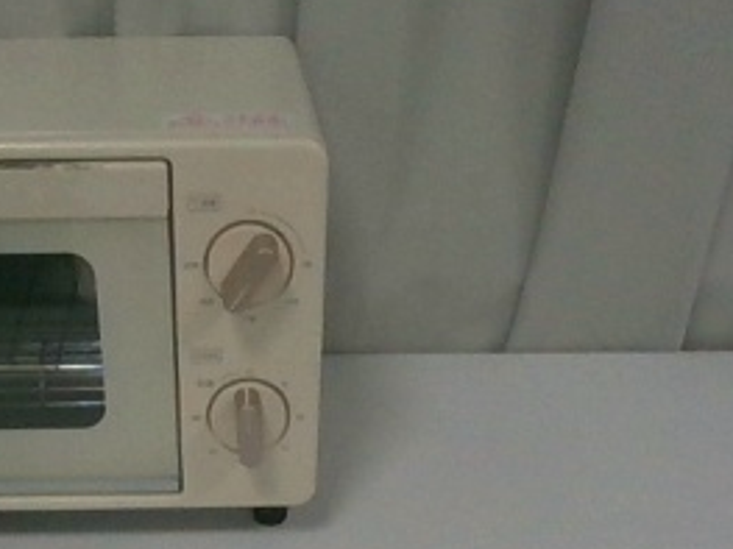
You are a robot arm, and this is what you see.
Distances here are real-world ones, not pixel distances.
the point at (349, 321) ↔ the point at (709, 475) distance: 0.222 meters
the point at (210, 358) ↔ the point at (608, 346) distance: 0.331 meters
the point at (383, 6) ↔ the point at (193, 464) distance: 0.266 meters
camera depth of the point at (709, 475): 0.632 meters
